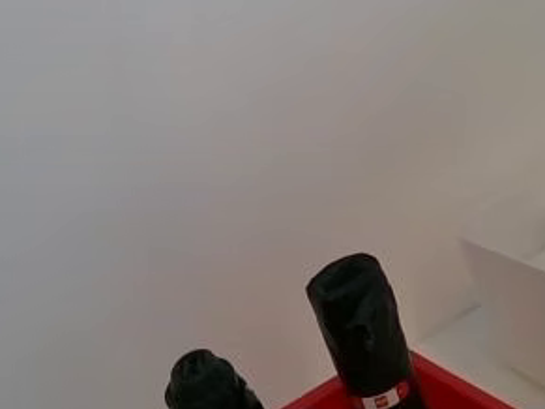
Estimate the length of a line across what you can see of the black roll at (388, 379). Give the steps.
True size ≈ 4.0 cm
Opposite edges: (348, 395), (413, 370)
Size in the image = √((413 − 348)² + (395 − 370)²) = 70 px
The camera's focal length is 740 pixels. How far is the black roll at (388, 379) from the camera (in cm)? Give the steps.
Depth = focal length × true size ÷ size in the image = 740 × 4.0 ÷ 70 = 42.3 cm
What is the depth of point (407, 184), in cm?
60.3
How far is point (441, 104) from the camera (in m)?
0.604
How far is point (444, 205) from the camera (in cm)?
62.5
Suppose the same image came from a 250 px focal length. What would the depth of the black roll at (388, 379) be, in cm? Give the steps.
Depth = focal length × true size ÷ size in the image = 250 × 4.0 ÷ 70 = 14.3 cm
